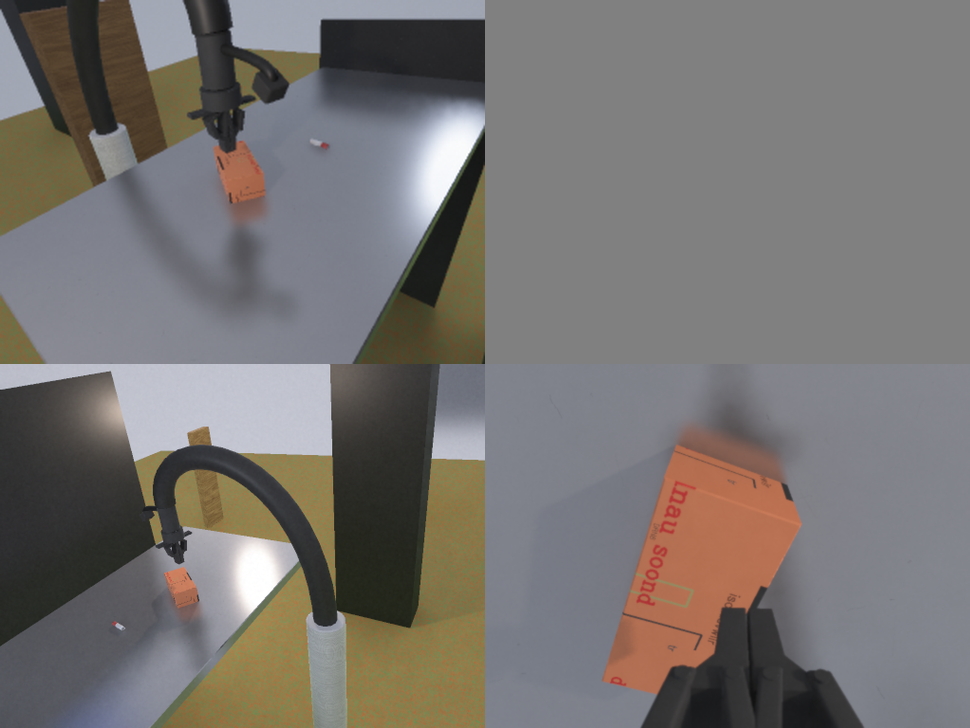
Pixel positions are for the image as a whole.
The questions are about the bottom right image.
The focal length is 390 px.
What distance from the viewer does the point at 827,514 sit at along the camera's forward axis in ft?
0.711

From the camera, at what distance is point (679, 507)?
0.533ft

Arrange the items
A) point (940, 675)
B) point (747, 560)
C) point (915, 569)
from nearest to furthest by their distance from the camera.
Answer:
point (747, 560) < point (915, 569) < point (940, 675)

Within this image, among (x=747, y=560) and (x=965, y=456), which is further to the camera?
(x=965, y=456)

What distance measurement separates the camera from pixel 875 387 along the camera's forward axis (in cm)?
18.3

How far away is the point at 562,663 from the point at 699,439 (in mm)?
191

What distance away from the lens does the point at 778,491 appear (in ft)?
0.631

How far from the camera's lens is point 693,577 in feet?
0.594

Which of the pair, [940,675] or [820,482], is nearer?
[820,482]

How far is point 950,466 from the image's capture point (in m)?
0.203

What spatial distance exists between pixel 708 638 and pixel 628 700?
13.7cm

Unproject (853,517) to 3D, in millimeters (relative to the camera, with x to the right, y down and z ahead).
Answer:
(71, -16, 218)

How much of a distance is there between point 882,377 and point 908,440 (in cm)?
3.5

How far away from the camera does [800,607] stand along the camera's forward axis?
251 mm

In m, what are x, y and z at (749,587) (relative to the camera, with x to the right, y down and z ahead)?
(0.010, 0.020, 0.184)

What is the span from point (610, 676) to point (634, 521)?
0.285ft

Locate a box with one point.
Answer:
[698, 565]

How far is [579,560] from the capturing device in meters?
0.232
